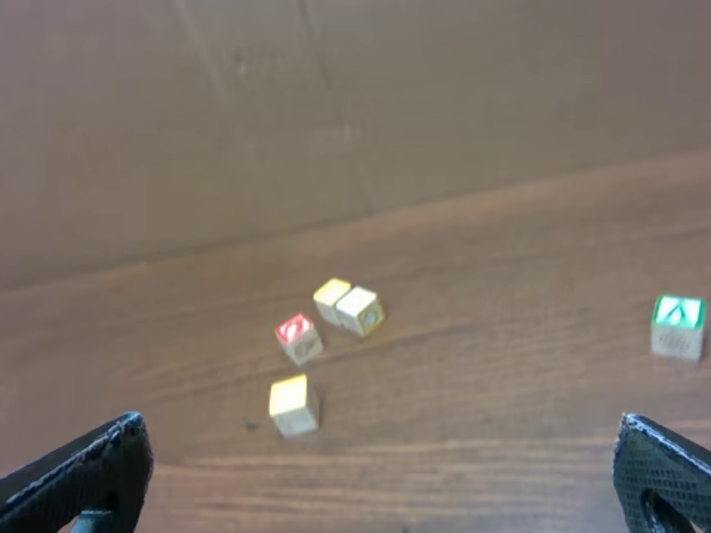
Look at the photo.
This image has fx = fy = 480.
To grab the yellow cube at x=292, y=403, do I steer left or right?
left
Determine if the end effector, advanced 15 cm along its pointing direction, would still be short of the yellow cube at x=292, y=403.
yes
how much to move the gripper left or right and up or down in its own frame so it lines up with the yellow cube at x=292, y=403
left: 6.8 cm, then down: 17.8 cm
